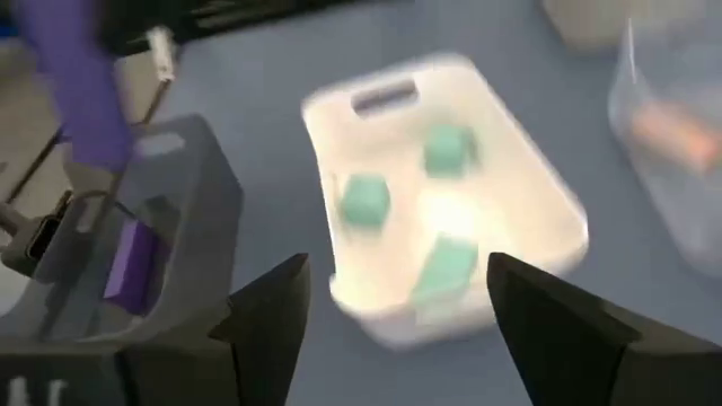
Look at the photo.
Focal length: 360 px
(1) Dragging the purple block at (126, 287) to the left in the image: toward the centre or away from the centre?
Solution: away from the centre
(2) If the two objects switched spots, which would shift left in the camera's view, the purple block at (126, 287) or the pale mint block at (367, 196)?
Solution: the pale mint block
